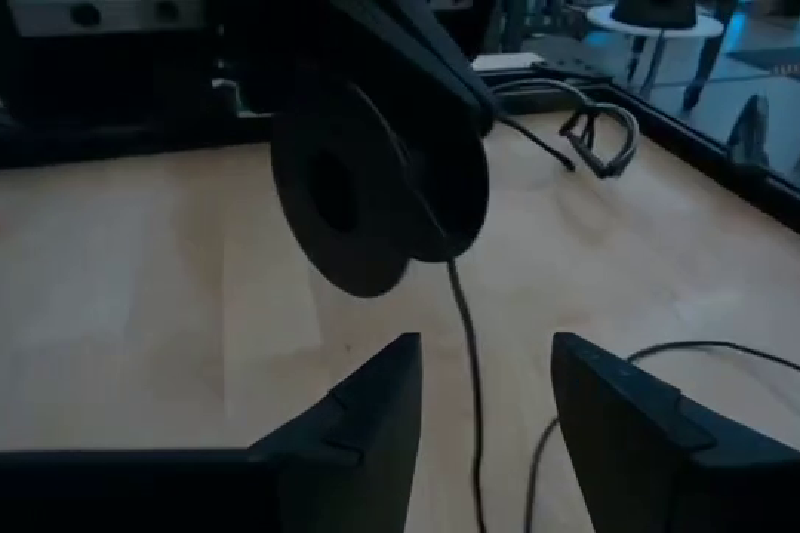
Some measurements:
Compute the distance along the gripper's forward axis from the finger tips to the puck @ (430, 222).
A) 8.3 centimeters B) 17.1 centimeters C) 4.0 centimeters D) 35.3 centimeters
C

